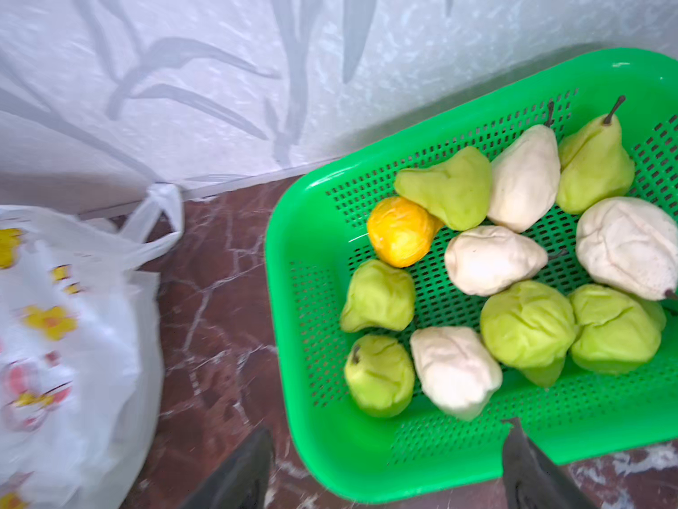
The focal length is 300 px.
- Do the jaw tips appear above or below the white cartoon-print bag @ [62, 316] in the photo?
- below
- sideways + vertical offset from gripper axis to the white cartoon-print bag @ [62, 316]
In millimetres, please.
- left 323 mm and down 85 mm
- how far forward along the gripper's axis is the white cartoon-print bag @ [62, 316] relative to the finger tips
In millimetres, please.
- 183 mm
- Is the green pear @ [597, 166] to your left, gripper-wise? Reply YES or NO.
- NO
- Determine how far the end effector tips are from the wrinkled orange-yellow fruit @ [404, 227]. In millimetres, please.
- 211 mm
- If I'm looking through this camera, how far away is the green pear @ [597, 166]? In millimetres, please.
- 252 mm
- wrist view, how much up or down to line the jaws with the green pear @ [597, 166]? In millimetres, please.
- up 48 mm
